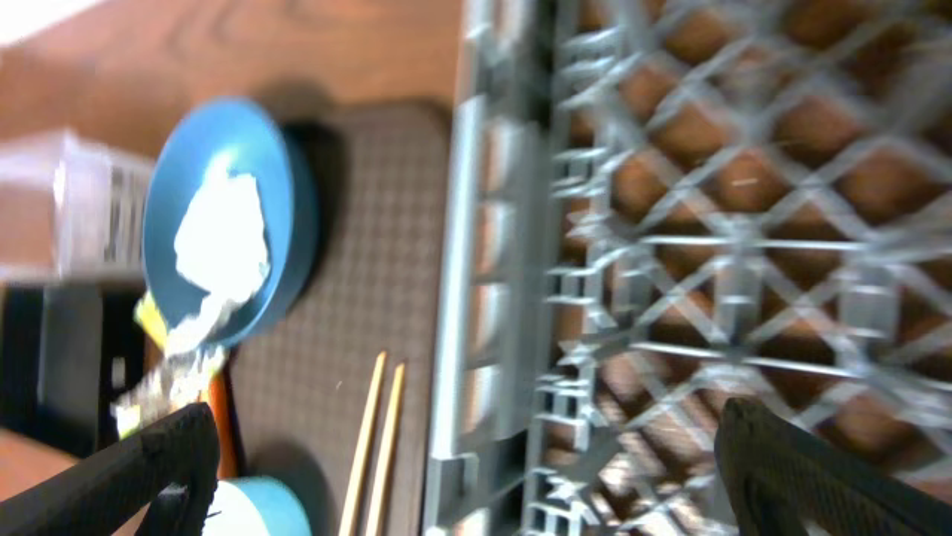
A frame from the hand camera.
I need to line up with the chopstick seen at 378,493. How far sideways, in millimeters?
left: 66mm
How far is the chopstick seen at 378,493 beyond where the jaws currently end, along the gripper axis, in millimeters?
~169mm
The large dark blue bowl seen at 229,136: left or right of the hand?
left
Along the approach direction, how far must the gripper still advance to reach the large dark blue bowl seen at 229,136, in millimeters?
~356mm
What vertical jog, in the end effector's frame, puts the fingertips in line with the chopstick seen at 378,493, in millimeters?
down: 215mm
